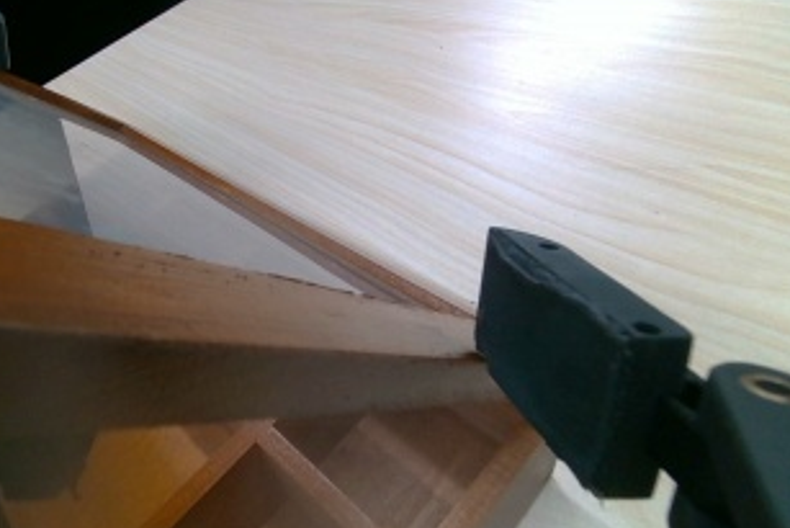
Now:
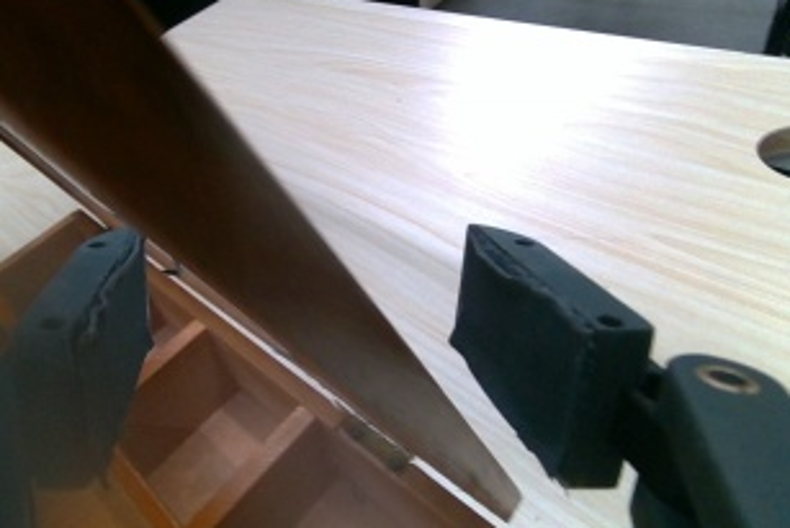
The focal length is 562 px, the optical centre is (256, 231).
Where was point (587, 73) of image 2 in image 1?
[635, 16]
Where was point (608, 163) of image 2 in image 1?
[657, 99]
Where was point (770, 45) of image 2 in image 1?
out of view
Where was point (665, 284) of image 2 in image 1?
[717, 209]
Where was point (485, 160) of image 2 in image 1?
[530, 100]
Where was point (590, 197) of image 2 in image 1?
[639, 131]
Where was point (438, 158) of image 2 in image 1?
[483, 99]
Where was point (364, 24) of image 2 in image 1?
out of view
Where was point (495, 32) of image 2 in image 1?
out of view
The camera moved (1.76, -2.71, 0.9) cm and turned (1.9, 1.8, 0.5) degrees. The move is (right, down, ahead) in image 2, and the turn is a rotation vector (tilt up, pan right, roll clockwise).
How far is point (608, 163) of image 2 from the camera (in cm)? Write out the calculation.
Match in image 1: (657, 99)
Lens distortion: small
With the camera's turn undone = (657, 99) rotated by (-1.9, -1.8, -0.5) degrees = (627, 118)
Shift in y = 118 - 163 = -45 px
Pixels from centre = 118 - 231 = -113 px
Depth = (focal length × move down - pixels from centre × move ahead) / shift = (562 × (-2.71) - (-113) × 0.9) / (-45) = (-1523.02 - (-101.7)) / (-45) = -1421.32 / (-45) = 31.6 cm
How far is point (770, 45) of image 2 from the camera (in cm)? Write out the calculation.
Match in image 1: out of view, so can't triangulate
Depth ≈ 79.1 cm
